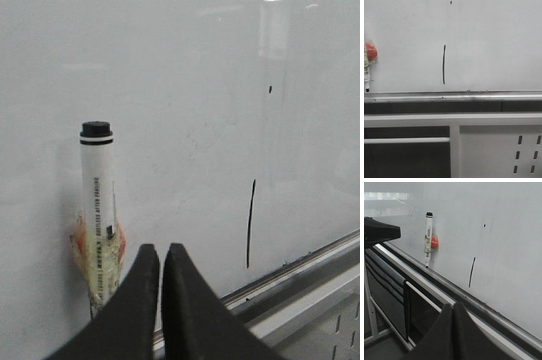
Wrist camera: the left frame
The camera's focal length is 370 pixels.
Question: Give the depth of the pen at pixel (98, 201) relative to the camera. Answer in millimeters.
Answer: 171 mm

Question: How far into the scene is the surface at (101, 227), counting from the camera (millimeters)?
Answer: 175 mm

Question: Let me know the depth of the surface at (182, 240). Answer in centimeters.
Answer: 24.3 cm

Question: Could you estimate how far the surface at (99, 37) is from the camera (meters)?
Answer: 0.177 m

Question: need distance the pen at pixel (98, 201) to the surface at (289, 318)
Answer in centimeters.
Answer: 24.9 cm

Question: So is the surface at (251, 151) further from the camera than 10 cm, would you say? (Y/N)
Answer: Y

